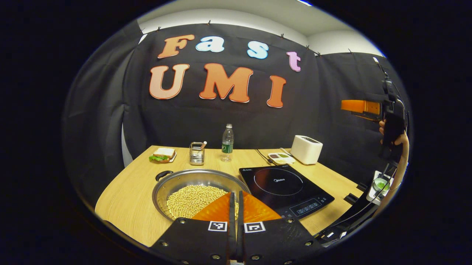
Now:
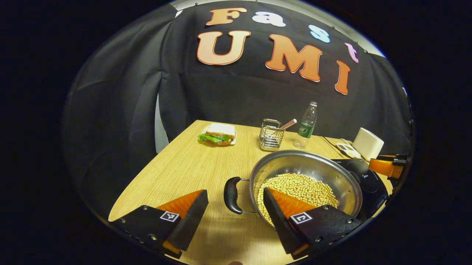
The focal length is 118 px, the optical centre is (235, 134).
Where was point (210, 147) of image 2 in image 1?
[156, 164]
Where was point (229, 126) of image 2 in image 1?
[170, 149]
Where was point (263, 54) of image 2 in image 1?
[198, 85]
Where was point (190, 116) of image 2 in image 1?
[149, 141]
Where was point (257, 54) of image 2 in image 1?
[194, 86]
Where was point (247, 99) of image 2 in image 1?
[187, 125]
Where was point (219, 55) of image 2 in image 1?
[164, 90]
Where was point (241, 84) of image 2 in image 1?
[182, 114]
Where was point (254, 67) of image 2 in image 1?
[191, 98]
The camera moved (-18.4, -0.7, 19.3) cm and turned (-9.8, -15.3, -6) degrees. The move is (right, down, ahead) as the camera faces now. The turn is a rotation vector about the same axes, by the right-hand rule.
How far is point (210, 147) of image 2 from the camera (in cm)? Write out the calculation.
In image 1: (156, 164)
Lens distortion: too large to triangulate
Depth ≈ 39.9 cm
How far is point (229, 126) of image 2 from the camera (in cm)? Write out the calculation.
In image 1: (170, 149)
Lens distortion: too large to triangulate
Depth ≈ 48.5 cm
